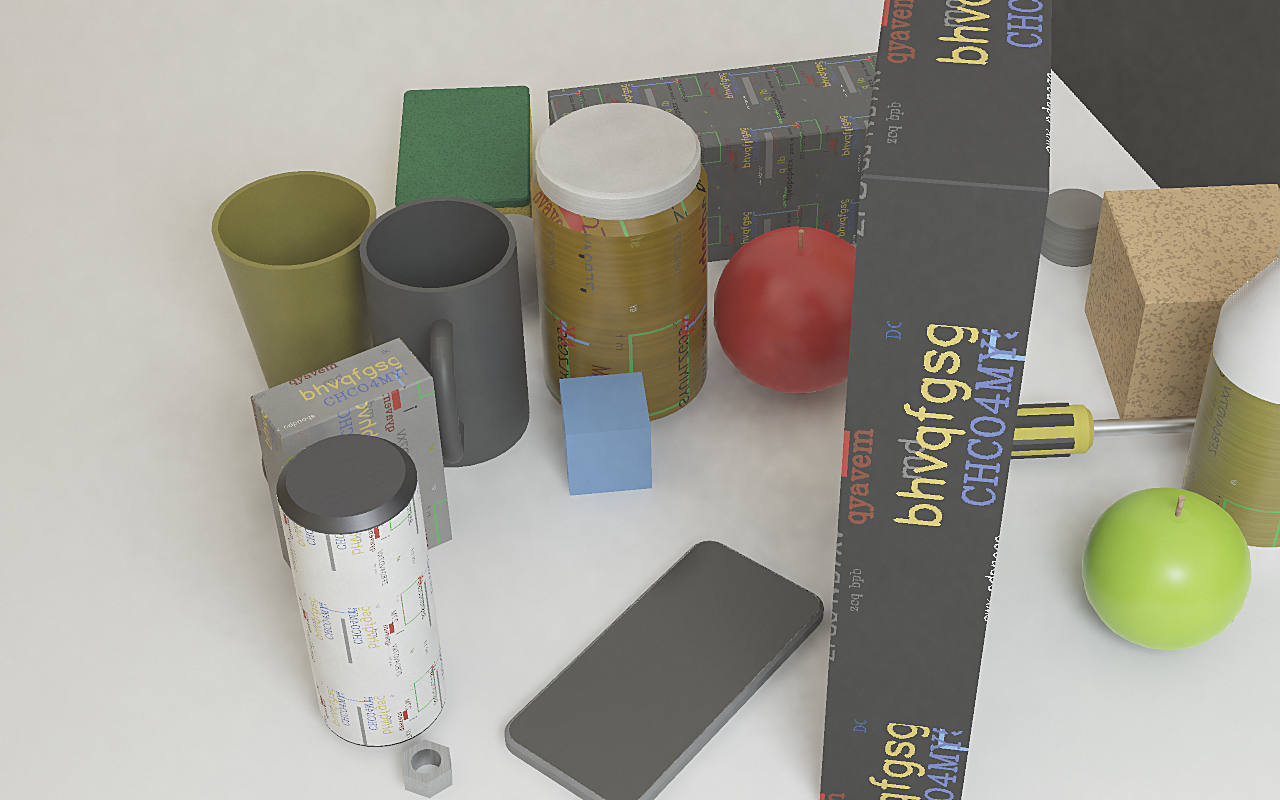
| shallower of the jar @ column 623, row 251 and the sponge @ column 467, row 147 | the jar |
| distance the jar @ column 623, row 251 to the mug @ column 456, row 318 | 3.1 inches |
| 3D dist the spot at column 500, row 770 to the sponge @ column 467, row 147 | 15.5 inches |
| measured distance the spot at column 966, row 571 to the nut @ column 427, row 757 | 9.8 inches |
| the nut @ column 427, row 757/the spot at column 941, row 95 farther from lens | the nut @ column 427, row 757 |
